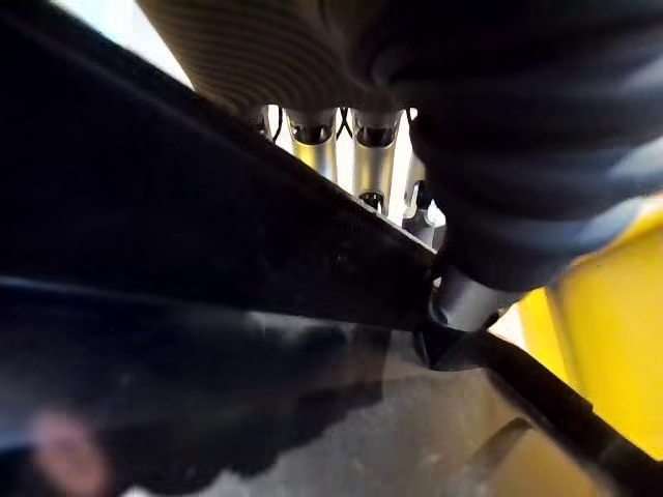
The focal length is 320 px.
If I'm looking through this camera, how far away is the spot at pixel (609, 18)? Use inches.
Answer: 1.5
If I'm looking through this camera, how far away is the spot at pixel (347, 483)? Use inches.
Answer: 2.8
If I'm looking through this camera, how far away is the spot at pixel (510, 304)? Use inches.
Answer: 3.3
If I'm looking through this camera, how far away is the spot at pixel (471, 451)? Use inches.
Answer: 3.8
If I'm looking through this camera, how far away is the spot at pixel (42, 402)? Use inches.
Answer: 2.2
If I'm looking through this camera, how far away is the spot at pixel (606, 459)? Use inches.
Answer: 4.3
